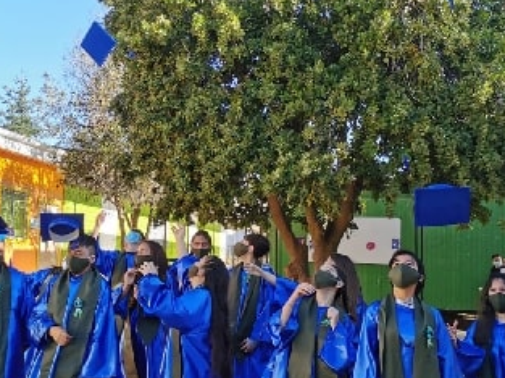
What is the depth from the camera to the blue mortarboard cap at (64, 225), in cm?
538.7
